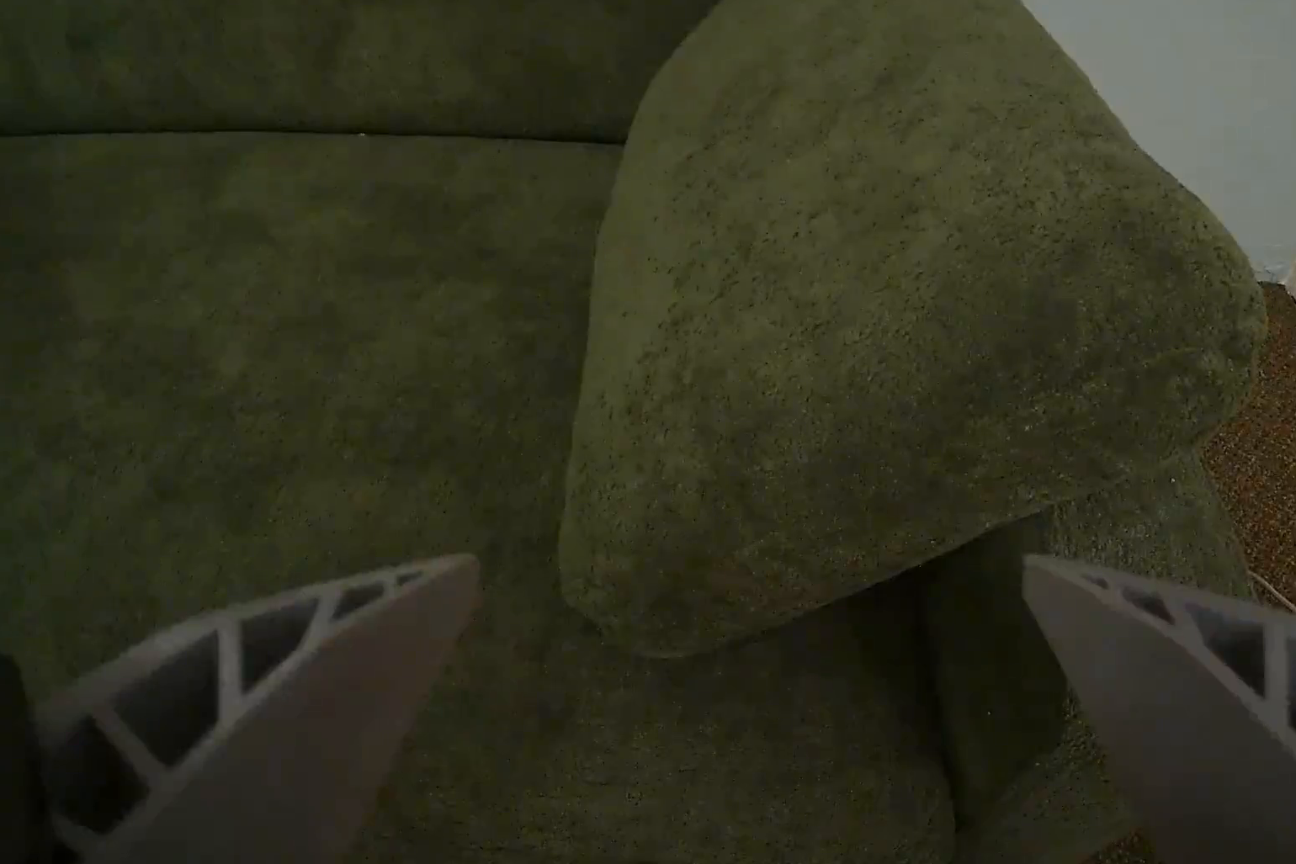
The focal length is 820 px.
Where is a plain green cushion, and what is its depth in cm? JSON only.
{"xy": [878, 279], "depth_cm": 28.0}
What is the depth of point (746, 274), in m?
0.329
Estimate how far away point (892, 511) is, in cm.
28.8
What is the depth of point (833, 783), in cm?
36.2
